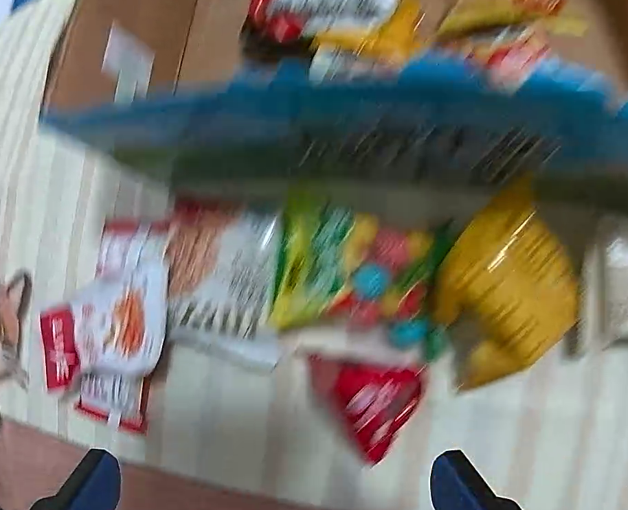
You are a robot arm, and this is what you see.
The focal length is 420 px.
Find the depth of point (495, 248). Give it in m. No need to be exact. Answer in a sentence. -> The camera sees point (495, 248) at a depth of 0.18 meters.
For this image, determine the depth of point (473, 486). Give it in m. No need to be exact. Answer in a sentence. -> Point (473, 486) has a depth from the camera of 0.08 meters.
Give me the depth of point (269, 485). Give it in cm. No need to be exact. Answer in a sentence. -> Along the camera's viewing axis, point (269, 485) is 22 centimeters out.
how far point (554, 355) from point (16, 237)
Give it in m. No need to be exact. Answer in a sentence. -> The vector from point (554, 355) to point (16, 237) has a length of 0.40 meters.
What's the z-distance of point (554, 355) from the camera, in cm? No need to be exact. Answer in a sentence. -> The distance between the lens and point (554, 355) is 21 centimeters.
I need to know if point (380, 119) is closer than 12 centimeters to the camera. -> No.
